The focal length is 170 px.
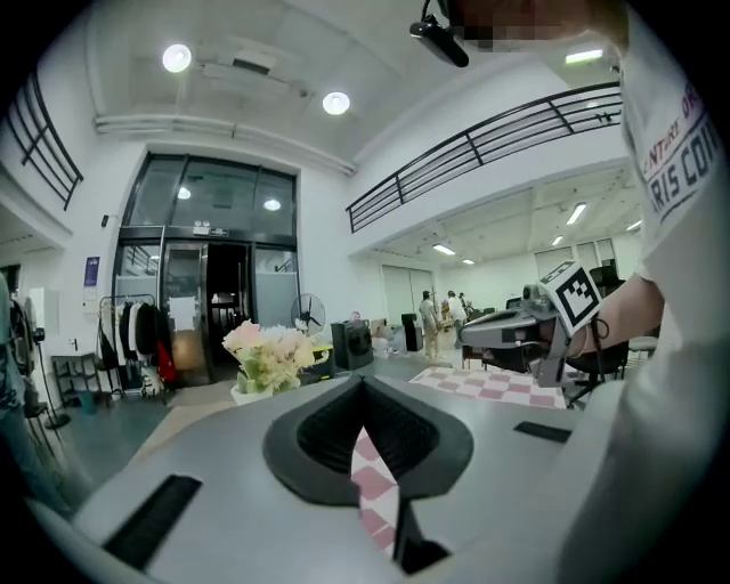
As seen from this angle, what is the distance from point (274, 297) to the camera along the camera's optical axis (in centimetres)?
317.4

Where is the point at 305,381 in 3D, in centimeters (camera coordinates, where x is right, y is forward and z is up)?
(-85.6, 239.7, -136.2)

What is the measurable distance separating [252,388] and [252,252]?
3.406m

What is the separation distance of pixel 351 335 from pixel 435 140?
3923 mm

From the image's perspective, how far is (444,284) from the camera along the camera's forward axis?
6.820 metres

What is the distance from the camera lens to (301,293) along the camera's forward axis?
3407 mm

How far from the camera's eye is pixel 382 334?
13.853 feet

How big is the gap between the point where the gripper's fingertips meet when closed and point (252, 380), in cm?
21.5

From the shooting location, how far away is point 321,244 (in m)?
3.679

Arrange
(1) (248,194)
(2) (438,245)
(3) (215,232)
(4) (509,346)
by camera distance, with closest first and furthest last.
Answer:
(4) (509,346)
(3) (215,232)
(1) (248,194)
(2) (438,245)

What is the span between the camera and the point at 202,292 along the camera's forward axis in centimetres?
230.4

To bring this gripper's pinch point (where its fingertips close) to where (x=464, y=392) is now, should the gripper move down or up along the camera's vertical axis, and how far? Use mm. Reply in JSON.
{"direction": "down", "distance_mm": 315}

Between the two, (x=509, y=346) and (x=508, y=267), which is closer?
(x=509, y=346)

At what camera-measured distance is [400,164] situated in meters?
3.007

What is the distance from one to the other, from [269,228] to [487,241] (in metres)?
5.344

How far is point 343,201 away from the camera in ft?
13.902

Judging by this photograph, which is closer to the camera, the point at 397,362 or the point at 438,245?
the point at 397,362

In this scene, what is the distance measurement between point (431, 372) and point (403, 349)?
11.929 feet

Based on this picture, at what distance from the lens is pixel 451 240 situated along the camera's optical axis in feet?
12.833

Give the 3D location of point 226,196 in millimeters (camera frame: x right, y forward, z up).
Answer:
(-2729, 2693, 1951)

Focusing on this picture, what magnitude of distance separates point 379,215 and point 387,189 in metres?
0.558

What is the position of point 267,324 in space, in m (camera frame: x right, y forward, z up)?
(-1.777, 3.009, -0.605)

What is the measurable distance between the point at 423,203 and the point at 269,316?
341.5 cm

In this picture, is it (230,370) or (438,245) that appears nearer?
(230,370)

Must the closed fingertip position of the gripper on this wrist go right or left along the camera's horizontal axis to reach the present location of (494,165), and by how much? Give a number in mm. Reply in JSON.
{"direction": "right", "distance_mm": 1774}

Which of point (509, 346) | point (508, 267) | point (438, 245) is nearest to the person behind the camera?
point (509, 346)

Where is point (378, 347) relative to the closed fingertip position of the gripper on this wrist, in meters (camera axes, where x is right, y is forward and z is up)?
(0.365, 3.561, -1.150)
